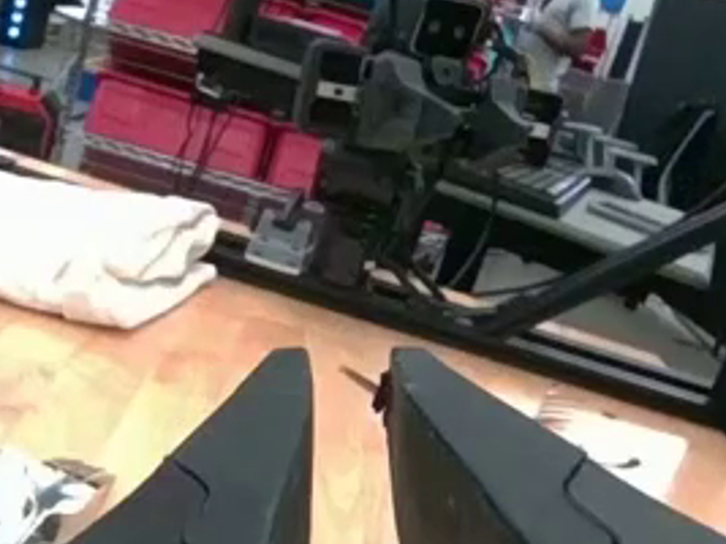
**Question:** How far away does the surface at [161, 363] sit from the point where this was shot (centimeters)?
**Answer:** 59.2 cm

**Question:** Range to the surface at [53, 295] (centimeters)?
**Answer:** 59.8 cm

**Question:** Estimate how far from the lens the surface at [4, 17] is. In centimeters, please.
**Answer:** 445.4 cm

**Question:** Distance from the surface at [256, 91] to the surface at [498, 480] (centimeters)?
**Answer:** 141.7 cm

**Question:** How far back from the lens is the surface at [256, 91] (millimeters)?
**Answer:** 1442 mm

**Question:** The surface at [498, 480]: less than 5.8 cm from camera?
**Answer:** No

